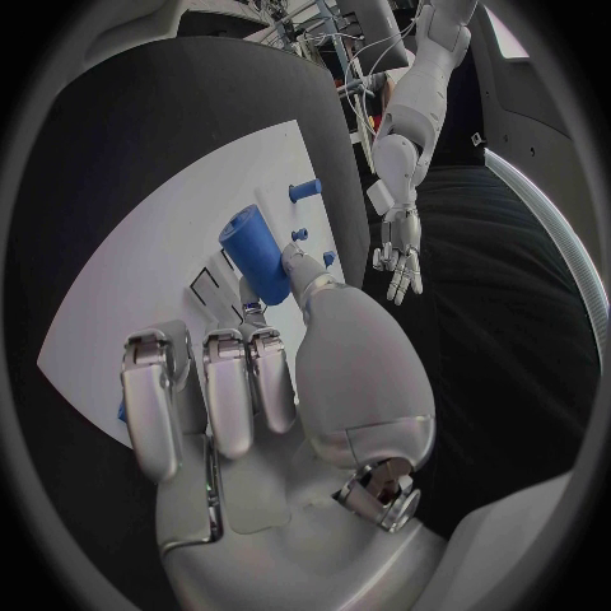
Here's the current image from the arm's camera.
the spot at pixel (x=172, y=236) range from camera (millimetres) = 111
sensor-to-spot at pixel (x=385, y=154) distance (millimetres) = 244
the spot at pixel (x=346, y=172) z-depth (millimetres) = 473
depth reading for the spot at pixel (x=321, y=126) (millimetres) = 324
